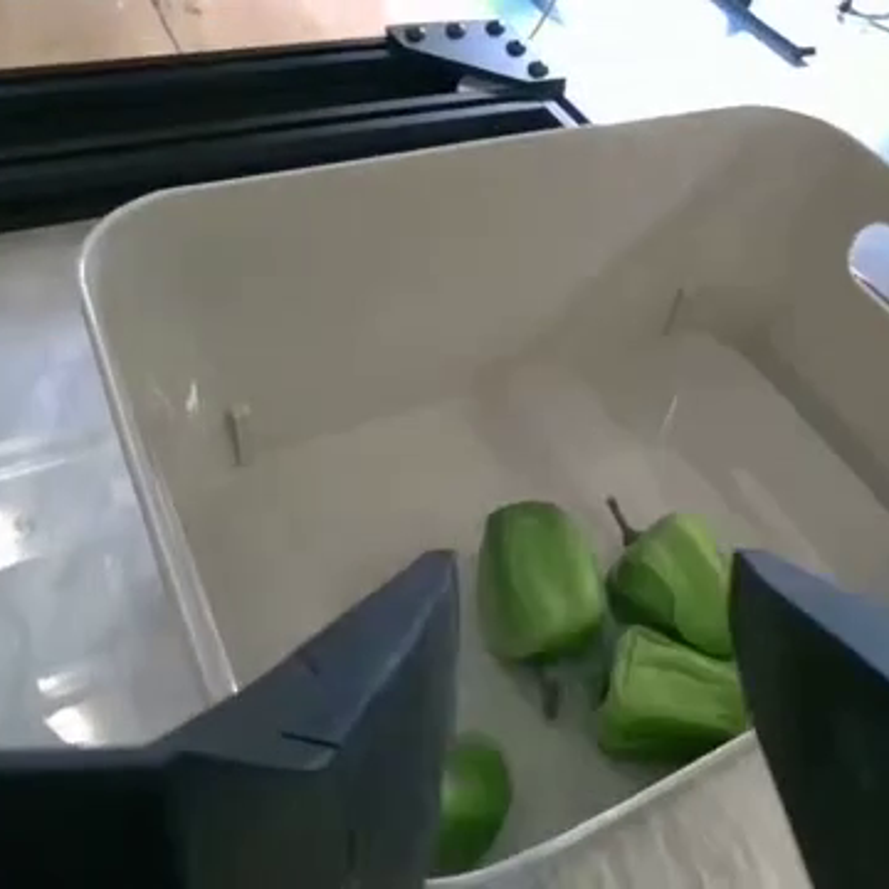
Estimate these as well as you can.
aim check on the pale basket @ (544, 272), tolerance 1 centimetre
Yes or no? No.
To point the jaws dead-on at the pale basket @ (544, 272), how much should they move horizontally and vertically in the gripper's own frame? The gripper should go 0.8 centimetres to the left and 2.2 centimetres up.
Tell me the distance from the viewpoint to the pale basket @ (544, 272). Depth: 22.7 centimetres.
